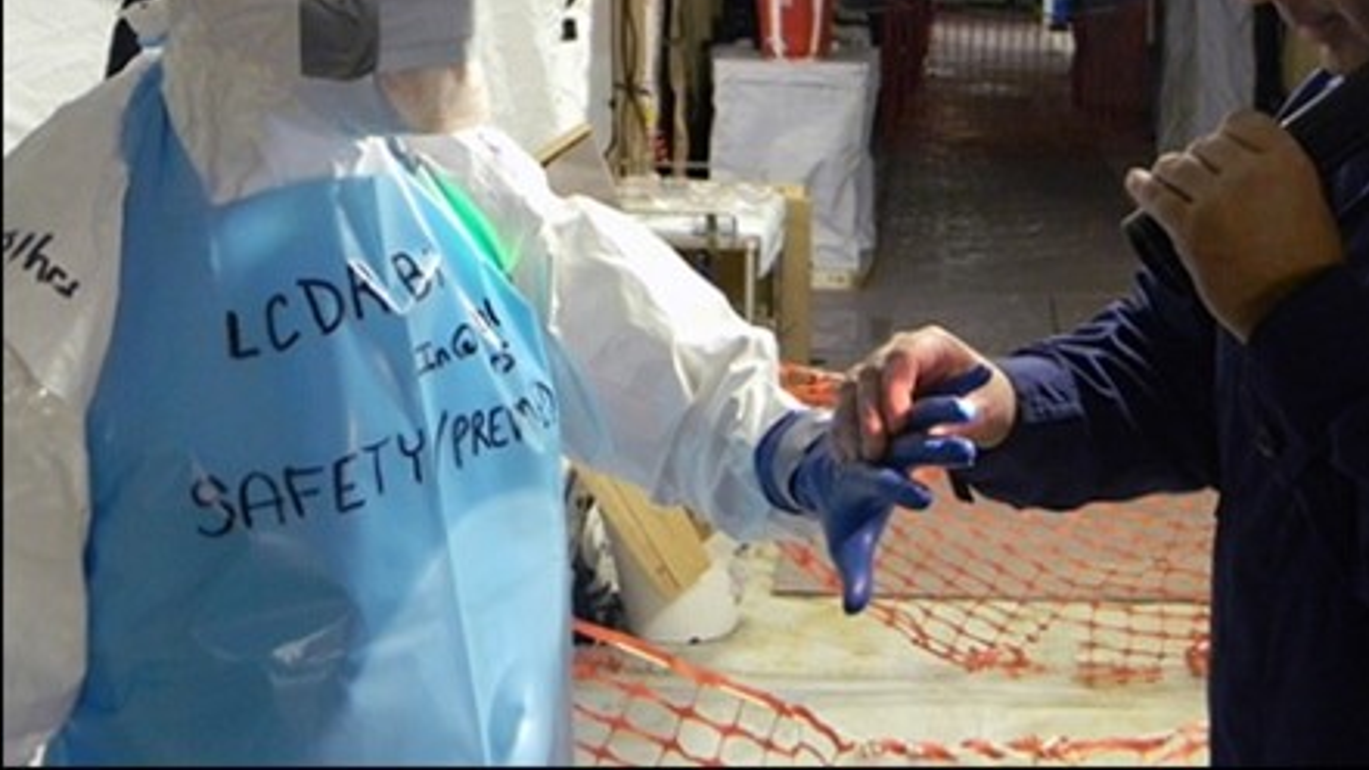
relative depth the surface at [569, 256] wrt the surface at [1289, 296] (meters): 0.5
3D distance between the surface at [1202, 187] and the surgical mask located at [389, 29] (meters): 0.5
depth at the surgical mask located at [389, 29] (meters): 1.6
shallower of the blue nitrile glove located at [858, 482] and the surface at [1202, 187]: surface at [1202, 187]
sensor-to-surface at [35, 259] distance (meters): 1.5
